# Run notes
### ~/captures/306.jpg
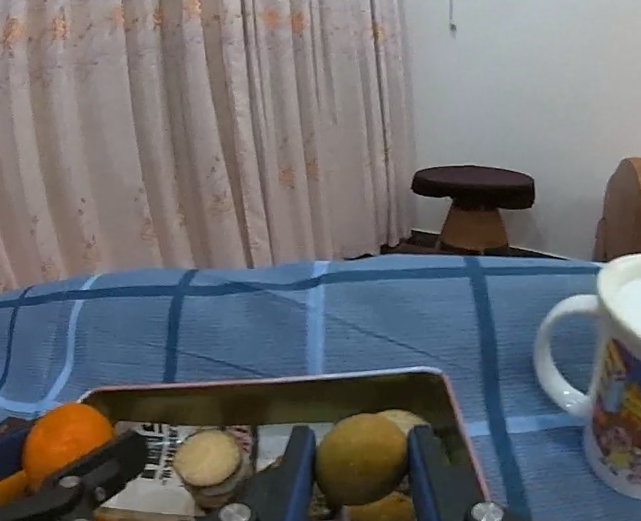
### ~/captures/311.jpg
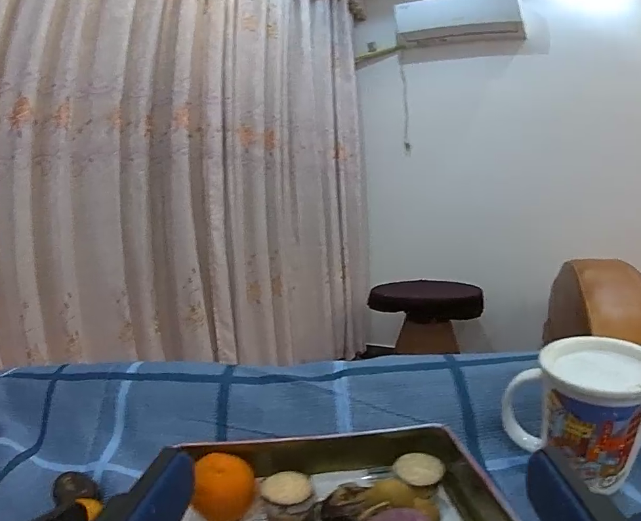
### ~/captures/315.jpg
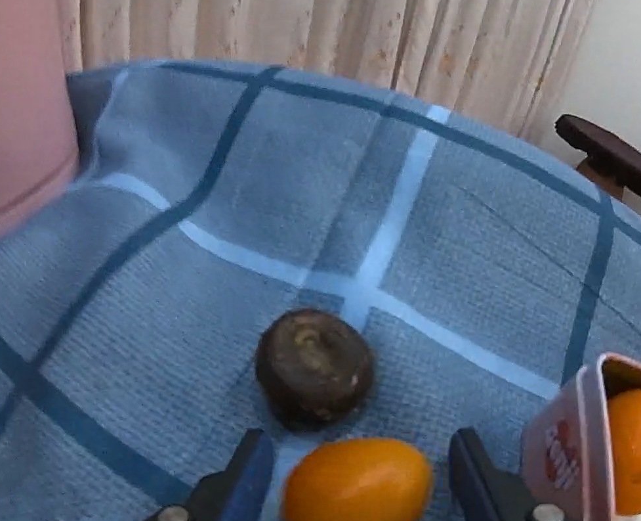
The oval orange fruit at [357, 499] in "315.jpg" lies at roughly 3.3 in from the camera.
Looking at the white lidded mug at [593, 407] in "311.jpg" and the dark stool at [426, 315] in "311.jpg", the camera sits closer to the white lidded mug.
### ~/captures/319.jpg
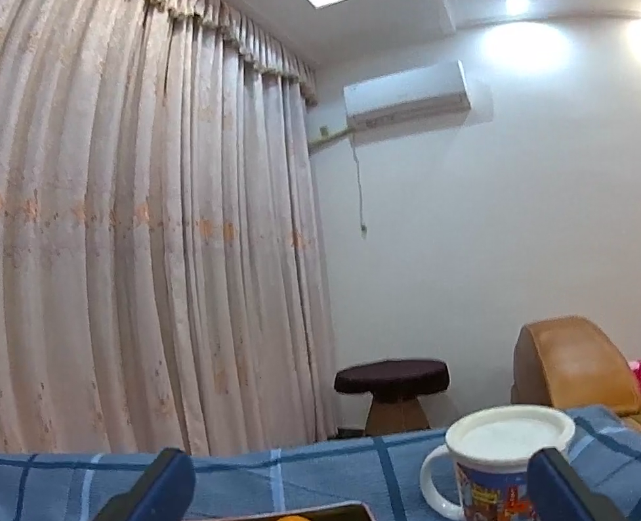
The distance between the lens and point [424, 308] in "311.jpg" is 77.2 in.
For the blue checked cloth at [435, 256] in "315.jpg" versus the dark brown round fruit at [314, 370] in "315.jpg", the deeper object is the blue checked cloth.
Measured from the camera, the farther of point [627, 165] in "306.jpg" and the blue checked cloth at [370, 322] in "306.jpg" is point [627, 165] in "306.jpg".
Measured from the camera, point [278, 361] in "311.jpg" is 76.9 in away.
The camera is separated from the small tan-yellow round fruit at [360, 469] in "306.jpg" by 3.8 in.
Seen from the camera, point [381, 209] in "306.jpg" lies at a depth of 90.3 in.
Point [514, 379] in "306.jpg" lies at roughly 8.2 in from the camera.
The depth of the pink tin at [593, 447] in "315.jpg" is 3.3 in.
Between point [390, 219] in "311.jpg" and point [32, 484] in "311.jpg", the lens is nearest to point [32, 484] in "311.jpg".
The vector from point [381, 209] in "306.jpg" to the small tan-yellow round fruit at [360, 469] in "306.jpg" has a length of 88.6 in.
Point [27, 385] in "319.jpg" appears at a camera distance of 37.8 in.
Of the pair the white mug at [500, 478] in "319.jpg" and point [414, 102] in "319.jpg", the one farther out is point [414, 102] in "319.jpg".
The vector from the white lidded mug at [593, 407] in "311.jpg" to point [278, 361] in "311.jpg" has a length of 72.8 in.
